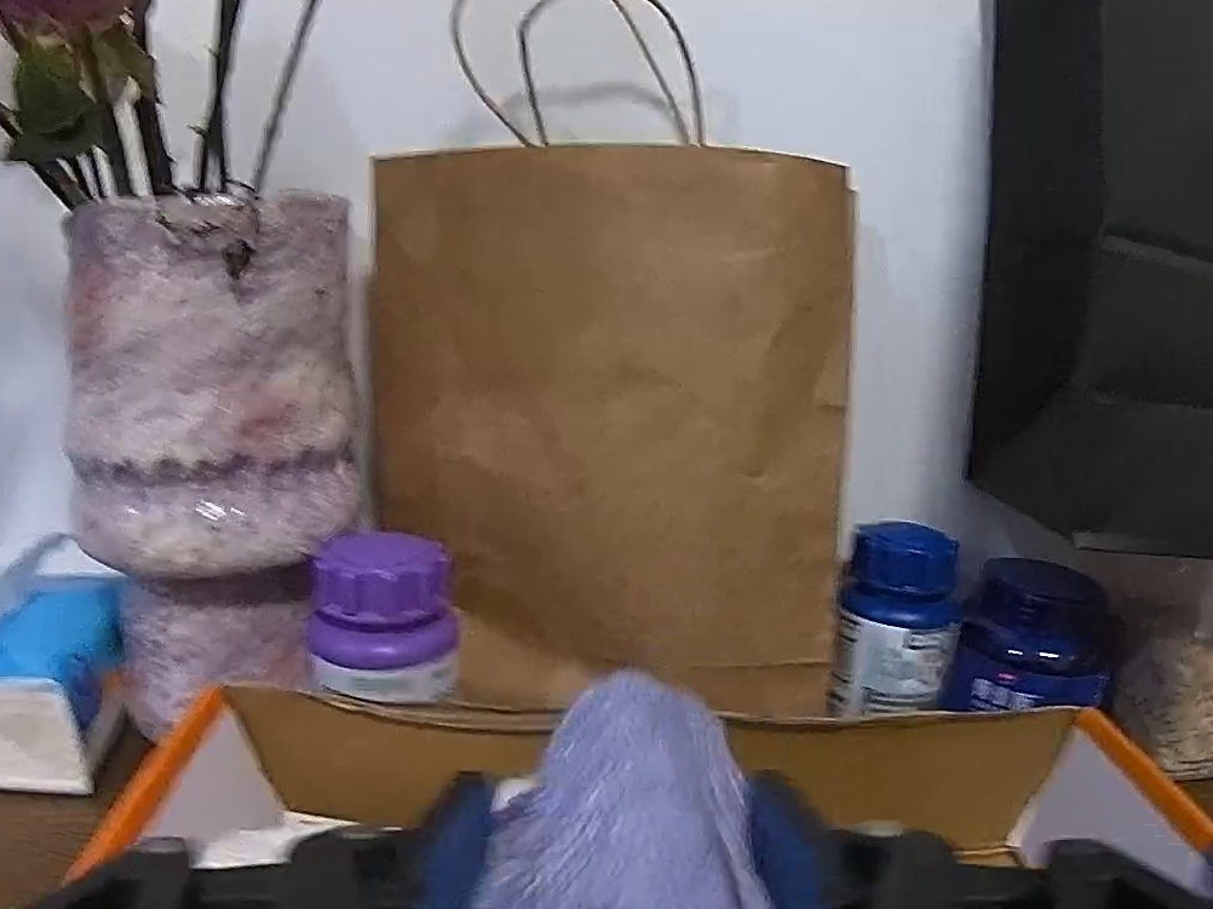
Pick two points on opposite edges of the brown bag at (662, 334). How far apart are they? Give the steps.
True size ≈ 20.5 cm
Edges: (370, 322), (848, 342)
Apparent size = √((848 − 370)² + (342 − 322)²) = 478 px
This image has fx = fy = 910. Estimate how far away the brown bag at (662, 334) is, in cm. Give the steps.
Distance from the camera = focal length × true size / apparent size = 910 × 20.5 / 478 = 39.0 cm
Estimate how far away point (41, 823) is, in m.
0.307
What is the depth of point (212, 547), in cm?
32.0
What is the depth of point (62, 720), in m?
0.317
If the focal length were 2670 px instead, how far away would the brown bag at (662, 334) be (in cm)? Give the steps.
Distance from the camera = focal length × true size / apparent size = 2670 × 20.5 / 478 = 114.5 cm
